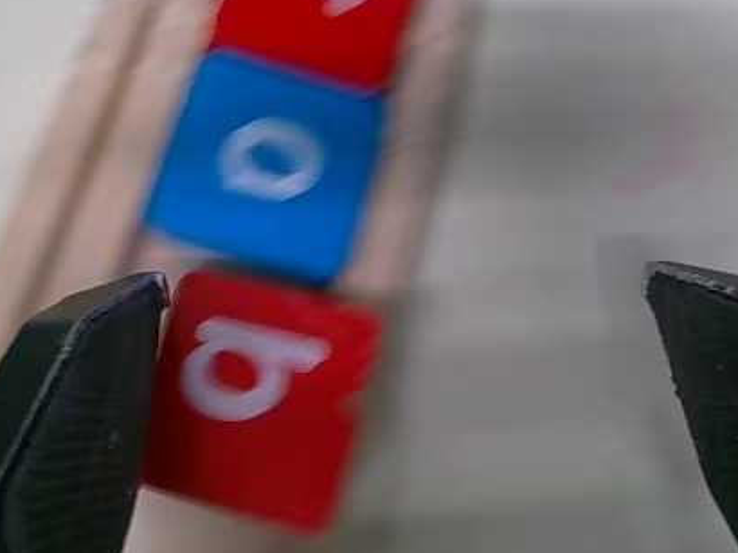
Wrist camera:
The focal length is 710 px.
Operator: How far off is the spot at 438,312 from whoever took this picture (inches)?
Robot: 5.0in.
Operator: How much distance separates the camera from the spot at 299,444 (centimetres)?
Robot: 10.2cm.
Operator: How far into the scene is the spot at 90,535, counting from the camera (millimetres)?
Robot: 72mm.
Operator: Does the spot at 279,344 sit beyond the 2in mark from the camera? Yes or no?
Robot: Yes.
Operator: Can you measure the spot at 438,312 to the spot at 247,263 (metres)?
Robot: 0.037m.
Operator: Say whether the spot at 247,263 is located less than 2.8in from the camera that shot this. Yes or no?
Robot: No.
